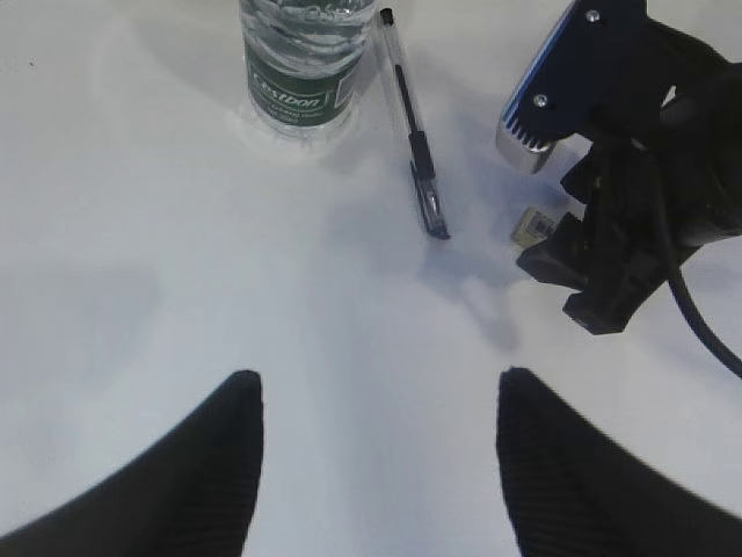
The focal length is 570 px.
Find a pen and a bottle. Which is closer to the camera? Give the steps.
Pen: at (423, 171), depth ≈ 34.3 cm
Bottle: at (305, 45), depth ≈ 24.5 cm
Comparison: 24.5 < 34.3
Closer to the camera: bottle
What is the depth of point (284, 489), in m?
0.30
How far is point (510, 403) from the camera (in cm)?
10.9
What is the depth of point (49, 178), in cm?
31.4
